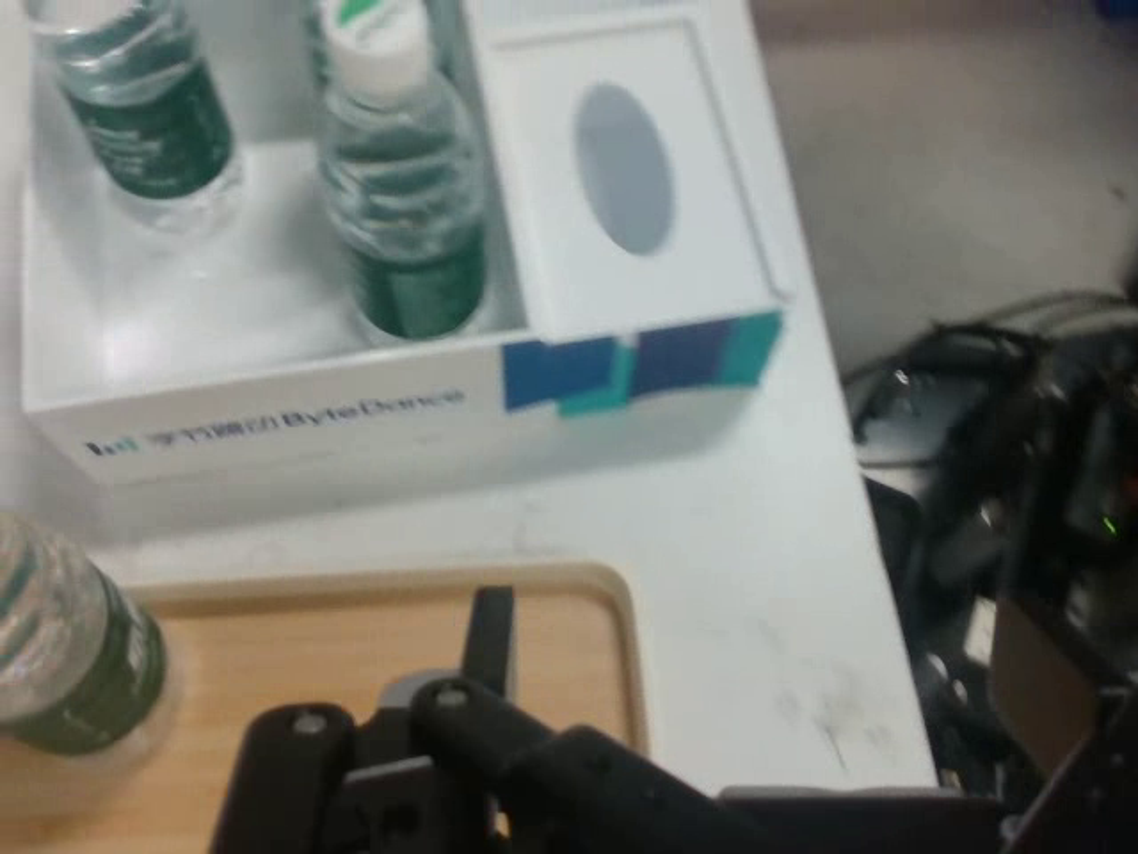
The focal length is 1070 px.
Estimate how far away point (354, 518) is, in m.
0.461
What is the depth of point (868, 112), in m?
1.216
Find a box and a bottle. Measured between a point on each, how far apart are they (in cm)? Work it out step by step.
Box: pixel (184, 356), depth ≈ 48.7 cm
Bottle: pixel (128, 63), depth ≈ 41.5 cm
Gap across the image ≈ 10.8 cm
Depth gap = 48.7 - 41.5 = 7.2 cm
Total distance = √(gap across the image² + depth gap²) = √(10.8² + 7.2²) = 13.0 cm
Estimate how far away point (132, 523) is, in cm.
45.8
